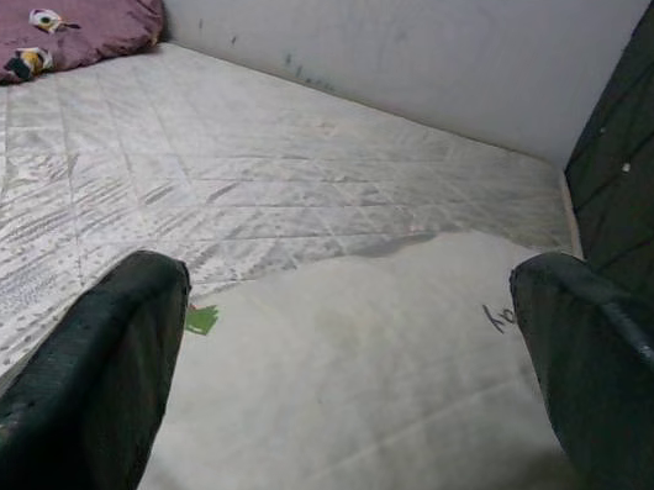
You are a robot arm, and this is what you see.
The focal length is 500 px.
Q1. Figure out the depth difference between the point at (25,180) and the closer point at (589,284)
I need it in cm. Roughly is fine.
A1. 69

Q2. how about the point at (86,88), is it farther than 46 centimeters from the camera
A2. yep

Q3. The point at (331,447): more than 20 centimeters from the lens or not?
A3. yep

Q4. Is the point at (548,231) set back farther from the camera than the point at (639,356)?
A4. yep

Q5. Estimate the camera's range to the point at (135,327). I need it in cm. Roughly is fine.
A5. 7

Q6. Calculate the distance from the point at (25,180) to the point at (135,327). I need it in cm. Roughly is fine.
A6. 84

